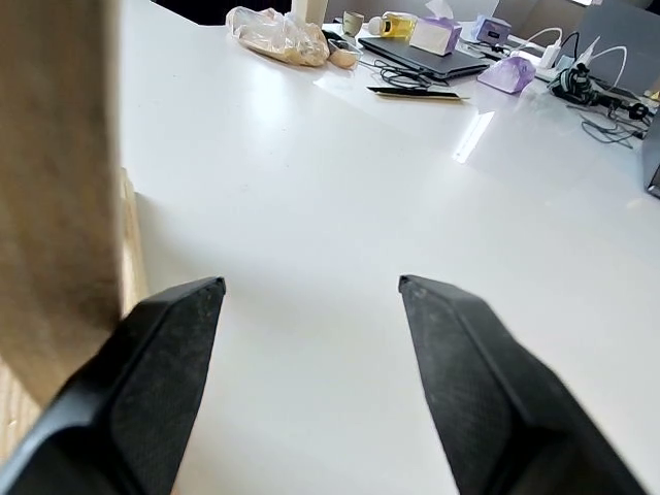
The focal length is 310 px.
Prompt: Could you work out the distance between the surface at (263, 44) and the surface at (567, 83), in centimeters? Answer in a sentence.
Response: The straight-line distance between the surface at (263, 44) and the surface at (567, 83) is 80 cm.

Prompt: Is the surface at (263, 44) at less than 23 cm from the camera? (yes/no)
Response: No

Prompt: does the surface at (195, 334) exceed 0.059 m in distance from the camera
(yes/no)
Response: Yes

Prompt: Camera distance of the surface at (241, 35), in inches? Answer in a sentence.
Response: The estimated depth of the surface at (241, 35) from the camera is 22 in.

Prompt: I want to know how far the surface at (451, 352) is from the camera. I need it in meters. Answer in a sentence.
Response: The range from the camera to the surface at (451, 352) is 0.07 m.

